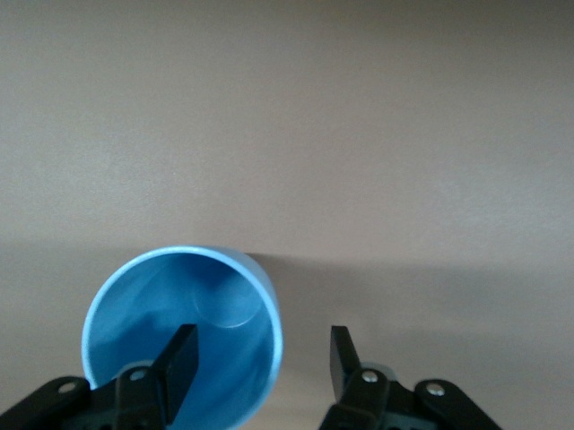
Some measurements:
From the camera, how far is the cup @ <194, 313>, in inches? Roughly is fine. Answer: Roughly 9 inches
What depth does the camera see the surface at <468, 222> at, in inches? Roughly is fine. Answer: Roughly 9 inches
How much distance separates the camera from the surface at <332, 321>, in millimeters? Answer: Roughly 239 millimeters
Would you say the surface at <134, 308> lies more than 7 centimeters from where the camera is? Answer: Yes
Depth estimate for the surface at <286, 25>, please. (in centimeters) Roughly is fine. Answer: Roughly 24 centimeters
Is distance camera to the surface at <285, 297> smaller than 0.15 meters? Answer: No
